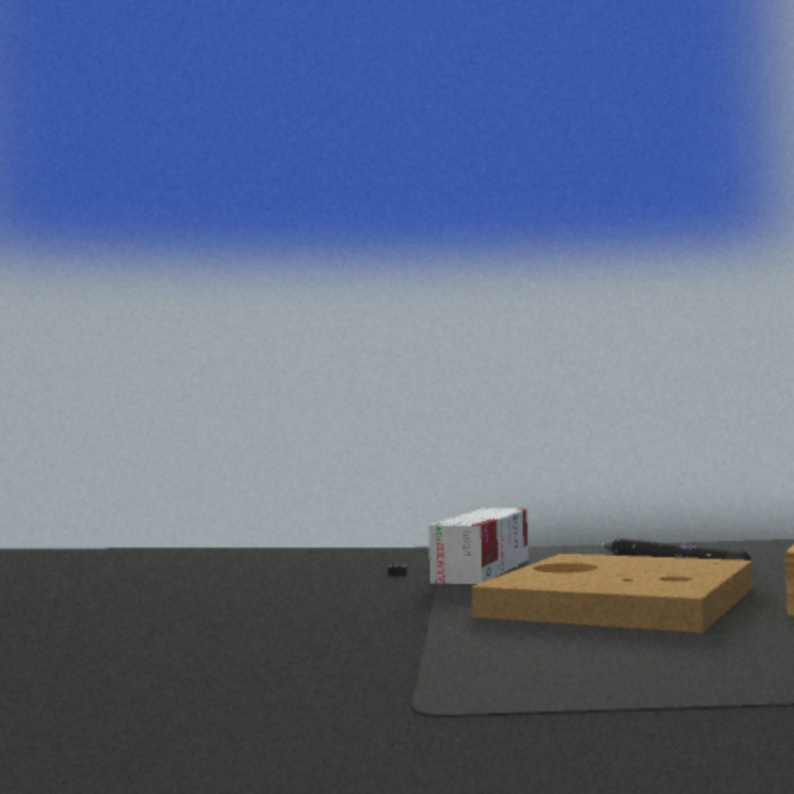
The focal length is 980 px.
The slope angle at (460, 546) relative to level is 90 degrees.
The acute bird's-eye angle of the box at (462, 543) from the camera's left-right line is 67 degrees.
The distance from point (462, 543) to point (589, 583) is 12.6 centimetres.
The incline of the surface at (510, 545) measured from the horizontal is 90 degrees.
